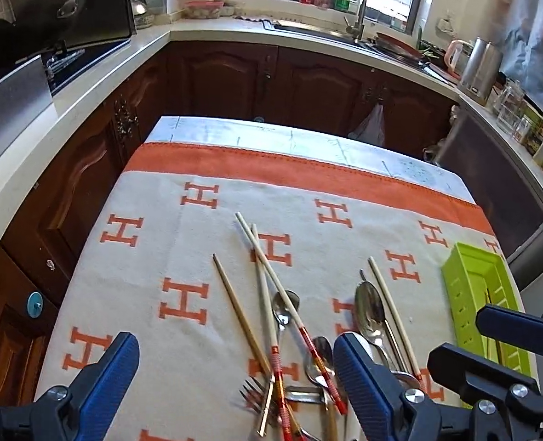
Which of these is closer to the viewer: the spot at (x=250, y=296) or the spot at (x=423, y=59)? the spot at (x=250, y=296)
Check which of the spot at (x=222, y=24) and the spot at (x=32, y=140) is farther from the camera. It's the spot at (x=222, y=24).
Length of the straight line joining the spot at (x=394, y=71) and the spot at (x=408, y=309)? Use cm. About 89.8 centimeters.
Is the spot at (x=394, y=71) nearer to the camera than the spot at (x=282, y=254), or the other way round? The spot at (x=282, y=254) is closer.
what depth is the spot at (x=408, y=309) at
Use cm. 29.7 centimeters from the camera.
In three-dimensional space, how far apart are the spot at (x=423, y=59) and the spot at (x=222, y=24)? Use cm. Roughly 87.2 centimeters.
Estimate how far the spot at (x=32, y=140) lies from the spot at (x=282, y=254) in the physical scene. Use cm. roughly 34.8 centimeters
